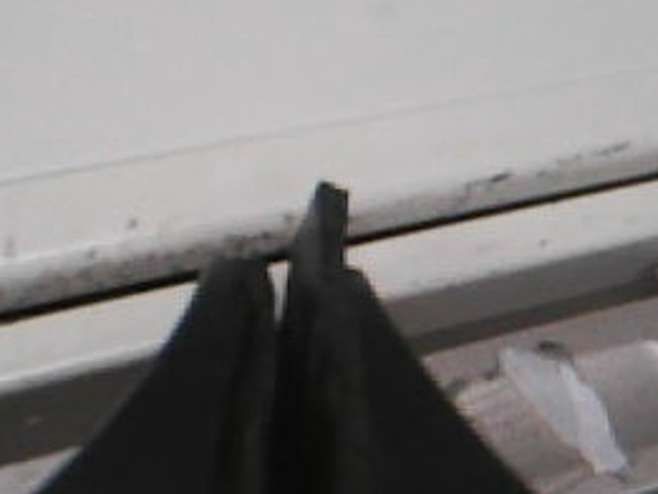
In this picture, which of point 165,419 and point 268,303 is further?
point 268,303

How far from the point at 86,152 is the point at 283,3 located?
0.051 metres

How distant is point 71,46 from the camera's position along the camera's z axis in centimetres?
19.8

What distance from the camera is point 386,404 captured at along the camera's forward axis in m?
0.092

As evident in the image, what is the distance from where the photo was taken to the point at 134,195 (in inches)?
6.97

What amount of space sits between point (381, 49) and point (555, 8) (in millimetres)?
36

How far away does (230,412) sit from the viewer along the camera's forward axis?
0.306 feet

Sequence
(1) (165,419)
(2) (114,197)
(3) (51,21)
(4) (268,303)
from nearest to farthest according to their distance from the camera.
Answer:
(1) (165,419) → (4) (268,303) → (2) (114,197) → (3) (51,21)

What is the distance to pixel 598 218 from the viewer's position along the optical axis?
0.634 feet

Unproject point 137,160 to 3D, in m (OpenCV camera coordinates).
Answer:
(-0.028, -0.013, 0.182)

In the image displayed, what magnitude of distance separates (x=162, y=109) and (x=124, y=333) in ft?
0.127

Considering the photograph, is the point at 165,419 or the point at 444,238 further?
the point at 444,238

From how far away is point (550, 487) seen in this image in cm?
17.2

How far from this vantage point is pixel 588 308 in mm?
199

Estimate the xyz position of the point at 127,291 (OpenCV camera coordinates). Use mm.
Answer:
(-28, 6, 175)

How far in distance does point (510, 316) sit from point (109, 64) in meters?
0.075

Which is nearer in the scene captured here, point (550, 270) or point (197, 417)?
point (197, 417)

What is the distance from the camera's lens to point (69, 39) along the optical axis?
200 mm

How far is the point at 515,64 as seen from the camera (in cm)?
20.9

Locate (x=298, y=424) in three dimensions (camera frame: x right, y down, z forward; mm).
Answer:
(-3, 15, 106)

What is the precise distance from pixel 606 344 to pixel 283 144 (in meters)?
0.056

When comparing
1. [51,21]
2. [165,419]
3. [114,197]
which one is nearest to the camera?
[165,419]

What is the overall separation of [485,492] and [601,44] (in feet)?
0.485
